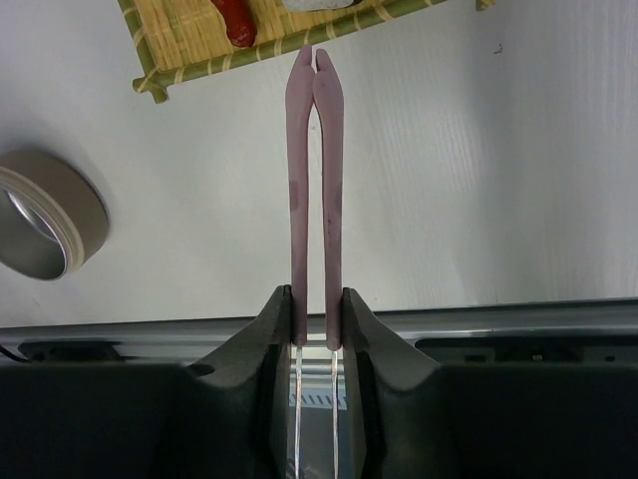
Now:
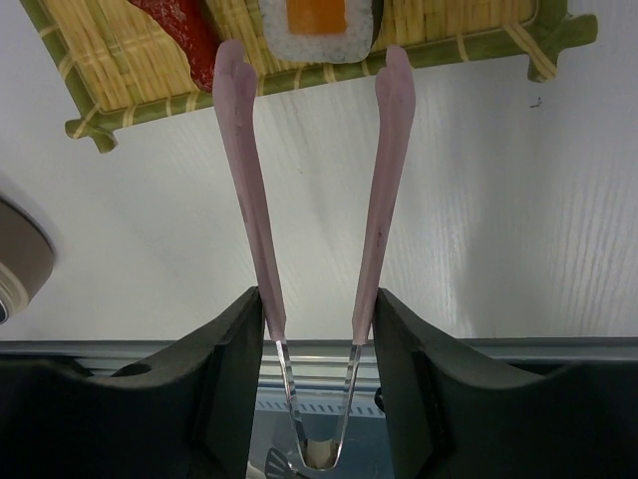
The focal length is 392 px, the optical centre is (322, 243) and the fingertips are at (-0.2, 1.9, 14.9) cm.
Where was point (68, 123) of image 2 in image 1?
[134, 80]
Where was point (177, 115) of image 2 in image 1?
[216, 73]
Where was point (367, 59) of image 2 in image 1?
[357, 13]
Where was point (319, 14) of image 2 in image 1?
out of view
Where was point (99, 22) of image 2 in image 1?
[165, 3]
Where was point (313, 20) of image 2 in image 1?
out of view
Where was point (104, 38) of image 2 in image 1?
[167, 15]
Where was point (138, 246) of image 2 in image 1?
[178, 208]
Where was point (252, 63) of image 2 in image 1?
[273, 27]
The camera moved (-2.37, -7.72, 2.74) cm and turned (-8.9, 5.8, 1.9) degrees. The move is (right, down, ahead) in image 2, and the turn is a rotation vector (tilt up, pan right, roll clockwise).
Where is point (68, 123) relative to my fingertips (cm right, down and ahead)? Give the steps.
In image 1: (134, 80)
Lens distortion: small
Without the rotation = (134, 80) rotated by (8.9, -5.8, -1.9) degrees = (56, -2)
Parallax in y = -2 − 123 = -125 px
Pixels from centre = -2 − 243 = -245 px
Depth = (focal length × move down − pixels from centre × move ahead) ÷ parallax = (392 × (-7.72) − (-245) × 2.74) ÷ (-125) = (-3026.24 − (-671.3)) ÷ (-125) = -2354.94 ÷ (-125) = 18.8 cm
Right of the camera ≈ -12.4 cm
Down from the camera ≈ -5.9 cm
Offset = (right, down, depth) − fingertips = (-12.4, -5.9, 18.8) − (-0.2, 1.9, 14.9) = (-12.2, -7.8, 3.9) cm
Is that point where the fingertips would close? no
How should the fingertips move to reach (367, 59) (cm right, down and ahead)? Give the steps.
In image 1: (357, 13)
Lens distortion: small
Without the rotation = (357, 13) rotated by (8.9, -5.8, -1.9) degrees = (309, -77)
Parallax in y = -77 − 59 = -136 px
Pixels from centre = -77 − 243 = -320 px
Depth = (focal length × move down − pixels from centre × move ahead) ÷ parallax = (392 × (-7.72) − (-320) × 2.74) ÷ (-136) = (-3026.24 − (-876.8)) ÷ (-136) = -2149.44 ÷ (-136) = 15.8 cm
Right of the camera = (x − centre x) × depth ÷ focal length = (367 − 322) × 15.8 ÷ 392 = 1.8 cm
Down from the camera = (y − centre y) × depth ÷ focal length = (59 − 243) × 15.8 ÷ 392 = -7.4 cm
Offset = (right, down, depth) − fingertips = (1.8, -7.4, 15.8) − (-0.2, 1.9, 14.9) = (2.0, -9.3, 0.9) cm
Is that point where the fingertips would close? no
